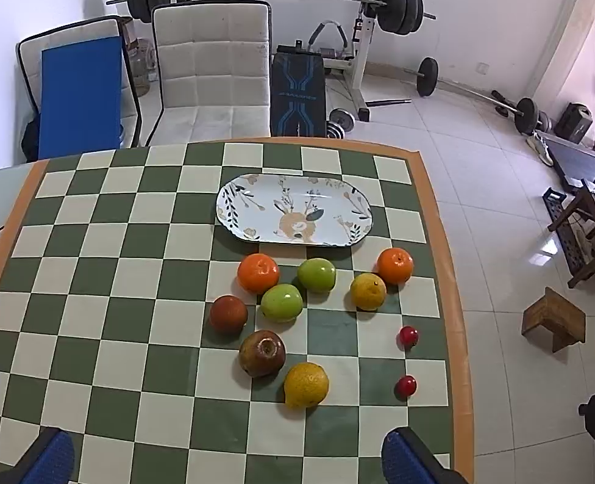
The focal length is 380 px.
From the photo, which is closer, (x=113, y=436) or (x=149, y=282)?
(x=113, y=436)

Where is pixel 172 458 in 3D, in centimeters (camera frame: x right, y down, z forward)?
(-16.4, 29.2, 42.7)

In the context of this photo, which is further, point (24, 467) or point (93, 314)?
point (93, 314)

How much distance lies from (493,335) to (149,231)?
56.89 inches

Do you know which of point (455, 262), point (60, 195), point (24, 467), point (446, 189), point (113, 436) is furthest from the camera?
point (446, 189)

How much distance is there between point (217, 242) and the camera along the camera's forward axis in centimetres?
63.5

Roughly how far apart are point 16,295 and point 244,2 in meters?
1.13

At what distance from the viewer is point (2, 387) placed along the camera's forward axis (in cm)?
43.1

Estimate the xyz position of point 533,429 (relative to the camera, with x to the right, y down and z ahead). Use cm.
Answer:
(105.8, 70.3, 122.6)

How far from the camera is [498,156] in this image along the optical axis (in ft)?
7.28

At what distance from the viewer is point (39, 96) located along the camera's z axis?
3.672 ft

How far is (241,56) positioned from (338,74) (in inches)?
55.03

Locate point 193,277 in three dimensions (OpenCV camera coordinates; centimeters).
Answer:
(-16.8, 5.6, 59.0)

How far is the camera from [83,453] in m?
0.40

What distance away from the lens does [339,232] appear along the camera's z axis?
2.194 feet

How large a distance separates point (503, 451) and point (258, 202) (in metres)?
1.34

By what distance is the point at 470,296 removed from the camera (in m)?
1.54

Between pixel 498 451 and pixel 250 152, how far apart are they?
1.38 m

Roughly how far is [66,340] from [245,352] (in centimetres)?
29.6

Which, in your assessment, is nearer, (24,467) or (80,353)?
(24,467)

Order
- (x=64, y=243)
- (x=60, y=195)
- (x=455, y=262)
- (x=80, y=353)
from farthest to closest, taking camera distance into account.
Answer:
(x=455, y=262) > (x=60, y=195) > (x=64, y=243) > (x=80, y=353)

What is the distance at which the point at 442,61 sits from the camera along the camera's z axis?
241.7cm

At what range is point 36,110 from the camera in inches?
45.32
